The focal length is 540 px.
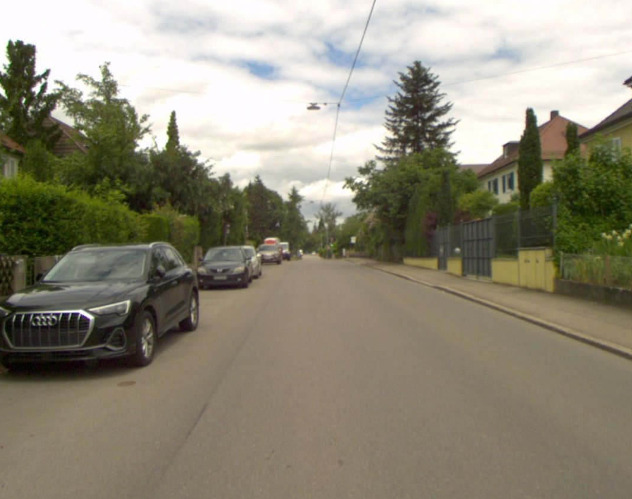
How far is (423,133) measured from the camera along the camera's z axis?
53260 millimetres

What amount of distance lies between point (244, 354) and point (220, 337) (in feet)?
5.27

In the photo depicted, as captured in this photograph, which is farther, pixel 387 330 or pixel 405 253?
pixel 405 253

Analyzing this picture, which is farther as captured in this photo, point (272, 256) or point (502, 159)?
point (502, 159)

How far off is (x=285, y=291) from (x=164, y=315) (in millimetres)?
9918

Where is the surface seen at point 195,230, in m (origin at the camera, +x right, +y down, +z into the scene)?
(-6.18, -0.99, 27.39)

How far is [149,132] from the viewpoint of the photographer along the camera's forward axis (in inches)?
1207

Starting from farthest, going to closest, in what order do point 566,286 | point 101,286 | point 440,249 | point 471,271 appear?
point 440,249 > point 471,271 > point 566,286 > point 101,286

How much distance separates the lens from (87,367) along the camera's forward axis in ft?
19.9

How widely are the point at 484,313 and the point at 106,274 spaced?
765cm

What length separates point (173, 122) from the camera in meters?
46.3

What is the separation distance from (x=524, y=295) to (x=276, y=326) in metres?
6.92

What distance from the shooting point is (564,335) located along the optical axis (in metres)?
8.68

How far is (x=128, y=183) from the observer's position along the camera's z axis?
28.5 metres

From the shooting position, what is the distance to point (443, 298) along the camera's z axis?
14.9m

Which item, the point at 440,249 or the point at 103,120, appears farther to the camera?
the point at 103,120

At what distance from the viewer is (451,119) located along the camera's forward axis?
52180 millimetres

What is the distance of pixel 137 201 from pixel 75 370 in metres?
24.8

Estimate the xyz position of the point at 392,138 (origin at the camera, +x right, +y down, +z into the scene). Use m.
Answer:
(7.99, -11.82, 57.70)

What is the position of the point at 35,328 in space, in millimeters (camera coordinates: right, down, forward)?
(-3141, 888, 5993)

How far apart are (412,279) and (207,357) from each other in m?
14.5

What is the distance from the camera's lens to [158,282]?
7.61 meters

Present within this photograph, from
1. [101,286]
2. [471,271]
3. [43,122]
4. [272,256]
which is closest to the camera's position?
[101,286]
